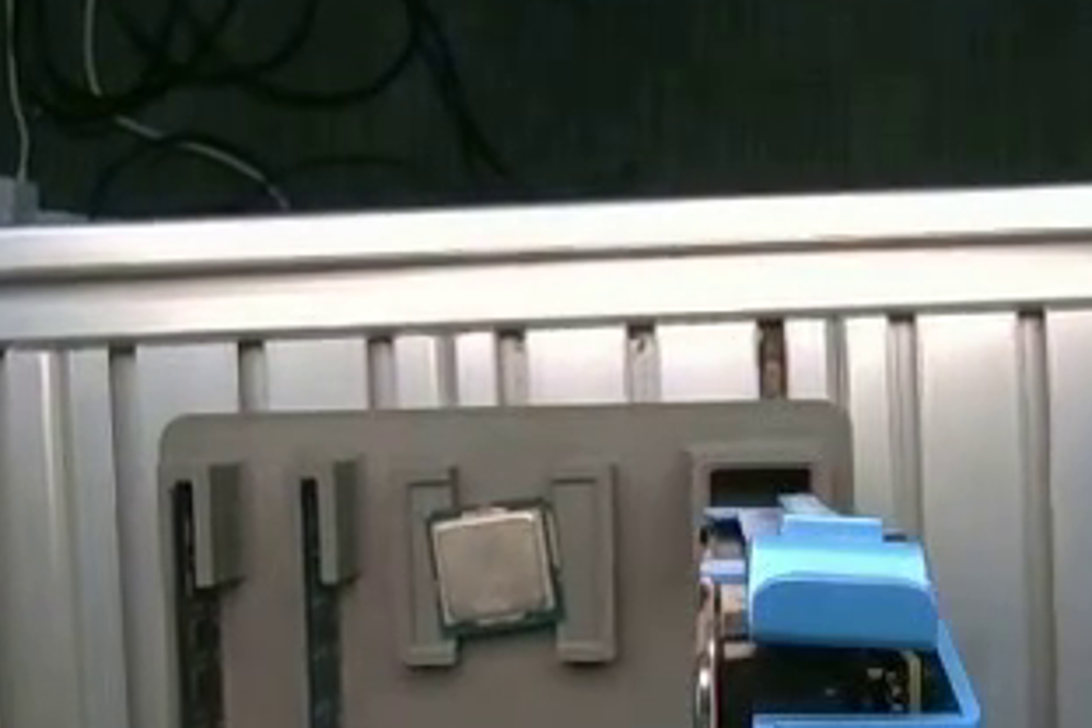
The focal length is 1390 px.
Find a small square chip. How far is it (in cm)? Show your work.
Position in the image: (498, 572)
Opposite edges: (488, 505), (503, 630)
Span in pixels = √((503 − 488)² + (630 − 505)²) = 126 px
Actual span ≈ 3.7 cm
Depth = focal length × actual span ÷ span in pixels = 1390 × 3.7 ÷ 126 = 40.8 cm
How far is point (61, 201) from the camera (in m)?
1.25
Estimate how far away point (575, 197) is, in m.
1.25
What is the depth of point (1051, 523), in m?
0.43
